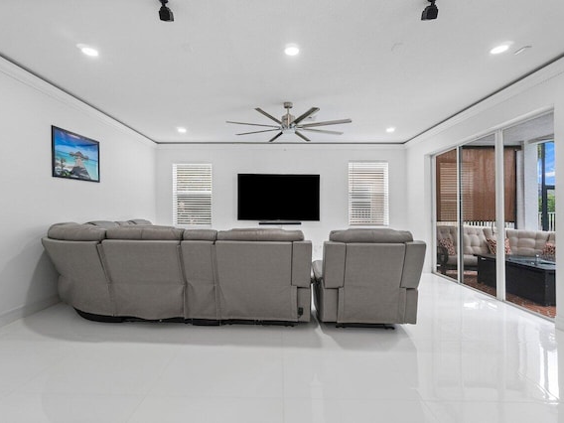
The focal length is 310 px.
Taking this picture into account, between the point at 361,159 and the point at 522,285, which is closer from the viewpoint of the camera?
the point at 522,285

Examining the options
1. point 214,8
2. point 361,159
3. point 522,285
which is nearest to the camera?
point 214,8

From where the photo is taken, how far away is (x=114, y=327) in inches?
127

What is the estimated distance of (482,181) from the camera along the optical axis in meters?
4.56

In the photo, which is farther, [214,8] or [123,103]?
[123,103]

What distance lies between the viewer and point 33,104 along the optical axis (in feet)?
12.3

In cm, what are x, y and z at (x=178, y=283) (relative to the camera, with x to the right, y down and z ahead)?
(-102, 72, 315)

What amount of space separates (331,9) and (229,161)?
4980 mm

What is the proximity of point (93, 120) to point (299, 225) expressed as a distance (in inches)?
167

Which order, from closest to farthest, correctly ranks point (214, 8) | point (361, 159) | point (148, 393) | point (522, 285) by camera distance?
point (148, 393) → point (214, 8) → point (522, 285) → point (361, 159)

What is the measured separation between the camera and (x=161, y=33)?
9.11ft

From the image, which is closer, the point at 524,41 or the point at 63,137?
the point at 524,41

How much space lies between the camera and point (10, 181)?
135 inches

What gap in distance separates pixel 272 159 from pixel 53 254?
180 inches

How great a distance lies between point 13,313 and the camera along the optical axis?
3.43m

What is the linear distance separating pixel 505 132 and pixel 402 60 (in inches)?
79.9

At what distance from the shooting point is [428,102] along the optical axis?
437 cm

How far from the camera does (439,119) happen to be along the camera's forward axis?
5.14 m

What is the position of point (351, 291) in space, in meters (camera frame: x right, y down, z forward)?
(0.68, 0.78, 3.00)

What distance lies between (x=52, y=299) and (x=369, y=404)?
3.98 m

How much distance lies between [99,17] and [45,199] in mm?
2387

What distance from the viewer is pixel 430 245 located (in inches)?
239

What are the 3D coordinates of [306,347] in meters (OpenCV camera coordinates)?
(0.22, 1.18, 2.71)
